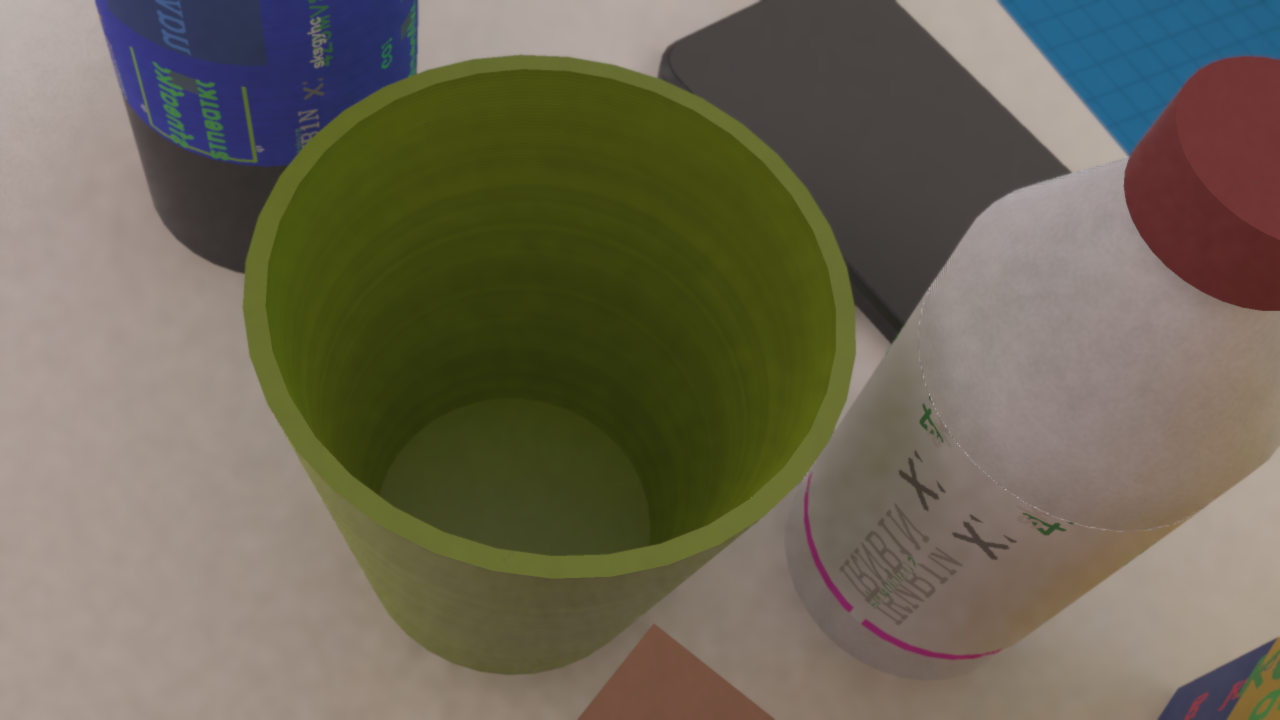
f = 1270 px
- the spot at (1261, 53) depth estimate: 143 centimeters
- d(the cup near (544, 345), the bottle near (1058, 393)): 11 centimeters
- the spot at (854, 227) ↔ the spot at (302, 329) distance: 15 centimeters
- far object the spot at (490, 620) vs the cup near (544, 345): the cup near (544, 345)
- camera range to the bottle near (1058, 393): 17 centimeters
- the spot at (1039, 167) camera range: 32 centimeters
